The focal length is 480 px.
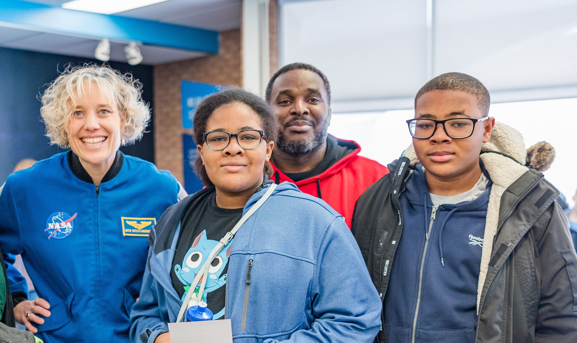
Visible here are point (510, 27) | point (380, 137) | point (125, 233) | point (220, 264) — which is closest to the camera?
point (220, 264)

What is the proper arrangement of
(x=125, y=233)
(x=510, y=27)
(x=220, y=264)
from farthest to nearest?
(x=510, y=27), (x=125, y=233), (x=220, y=264)

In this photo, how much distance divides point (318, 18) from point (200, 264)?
16.0 feet

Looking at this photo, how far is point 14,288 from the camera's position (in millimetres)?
2154

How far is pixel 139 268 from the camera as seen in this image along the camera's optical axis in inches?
81.1

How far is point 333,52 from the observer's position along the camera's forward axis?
5828 mm

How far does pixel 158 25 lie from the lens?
6.83m

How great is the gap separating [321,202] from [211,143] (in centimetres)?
42

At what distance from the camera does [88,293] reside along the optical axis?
1.96 meters

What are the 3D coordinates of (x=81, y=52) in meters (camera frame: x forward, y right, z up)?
(7.48, -3.23, 1.85)

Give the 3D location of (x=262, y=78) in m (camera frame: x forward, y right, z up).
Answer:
(6.20, -0.33, 1.20)

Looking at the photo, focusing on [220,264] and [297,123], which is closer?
[220,264]

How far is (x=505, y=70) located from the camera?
16.4ft

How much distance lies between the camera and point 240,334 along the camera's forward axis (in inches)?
55.2

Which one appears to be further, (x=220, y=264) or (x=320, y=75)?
(x=320, y=75)

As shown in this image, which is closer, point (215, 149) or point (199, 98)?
point (215, 149)

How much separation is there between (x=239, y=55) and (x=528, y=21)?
405 centimetres

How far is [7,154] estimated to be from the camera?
6816 mm

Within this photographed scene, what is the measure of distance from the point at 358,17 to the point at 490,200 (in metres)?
4.46

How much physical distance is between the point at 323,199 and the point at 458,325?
0.78 meters

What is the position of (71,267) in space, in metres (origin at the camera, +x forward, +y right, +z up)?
(1.98, -0.89, -0.39)

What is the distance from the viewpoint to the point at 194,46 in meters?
7.27

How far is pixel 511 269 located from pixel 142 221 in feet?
4.76
